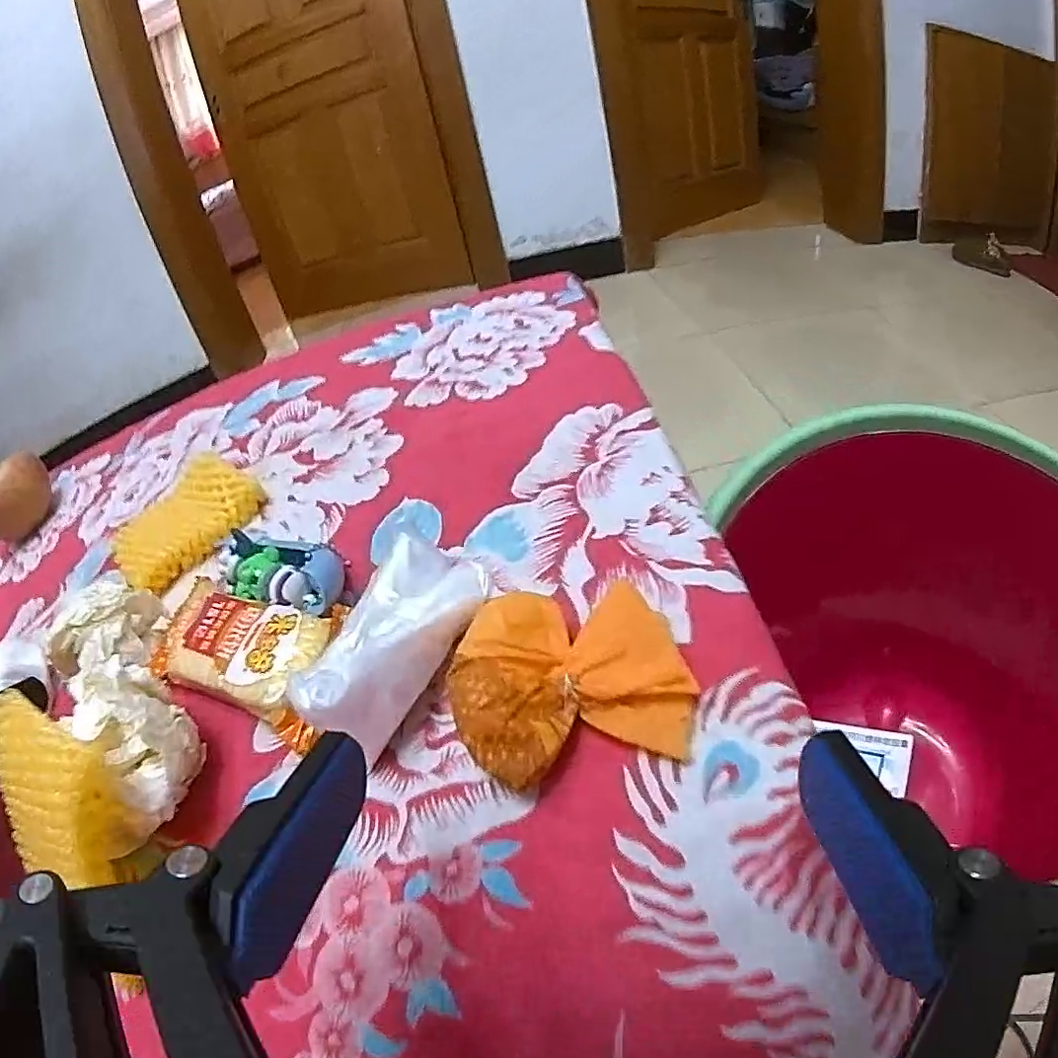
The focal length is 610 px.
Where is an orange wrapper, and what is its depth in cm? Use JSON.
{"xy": [519, 682], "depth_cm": 16.0}
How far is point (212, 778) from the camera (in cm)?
17.3
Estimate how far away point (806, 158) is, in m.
2.600
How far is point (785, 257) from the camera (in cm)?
170.5
